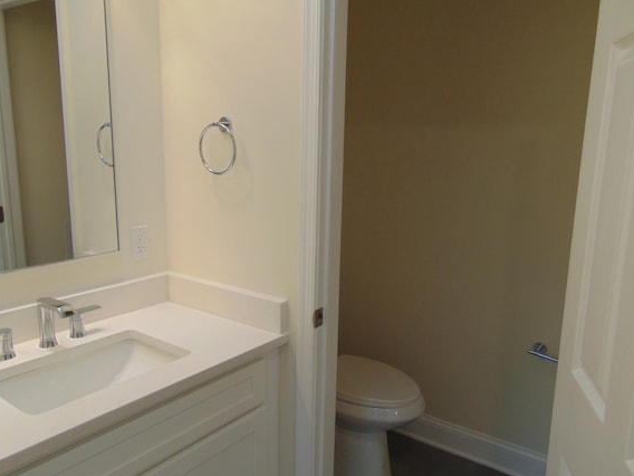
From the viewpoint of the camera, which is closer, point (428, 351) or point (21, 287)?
point (21, 287)

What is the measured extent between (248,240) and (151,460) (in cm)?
65

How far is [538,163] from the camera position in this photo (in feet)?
6.44

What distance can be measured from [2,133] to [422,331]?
1.83 metres

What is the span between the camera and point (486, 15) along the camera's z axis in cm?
201

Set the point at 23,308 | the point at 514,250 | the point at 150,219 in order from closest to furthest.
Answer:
1. the point at 23,308
2. the point at 150,219
3. the point at 514,250

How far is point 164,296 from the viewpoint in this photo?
5.68 ft

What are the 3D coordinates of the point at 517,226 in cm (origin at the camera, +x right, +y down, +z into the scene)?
(81, -5, 204)

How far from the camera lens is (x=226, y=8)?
56.8 inches

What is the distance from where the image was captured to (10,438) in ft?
2.96

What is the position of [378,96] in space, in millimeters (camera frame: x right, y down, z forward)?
(283, -646, 2316)

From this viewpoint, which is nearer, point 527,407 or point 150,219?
point 150,219

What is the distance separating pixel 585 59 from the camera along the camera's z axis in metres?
1.83

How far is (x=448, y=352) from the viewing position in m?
2.30

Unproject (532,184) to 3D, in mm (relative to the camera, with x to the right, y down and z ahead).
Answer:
(844, -207, 1982)

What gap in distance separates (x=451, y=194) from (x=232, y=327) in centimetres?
118

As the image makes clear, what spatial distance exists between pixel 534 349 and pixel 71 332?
170 centimetres

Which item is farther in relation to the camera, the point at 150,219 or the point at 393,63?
the point at 393,63

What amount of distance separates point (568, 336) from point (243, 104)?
1016mm

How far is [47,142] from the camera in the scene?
145 centimetres

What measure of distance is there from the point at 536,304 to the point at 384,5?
1439 mm

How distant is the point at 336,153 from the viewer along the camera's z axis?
135 centimetres

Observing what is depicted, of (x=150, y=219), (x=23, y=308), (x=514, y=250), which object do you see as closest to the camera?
(x=23, y=308)
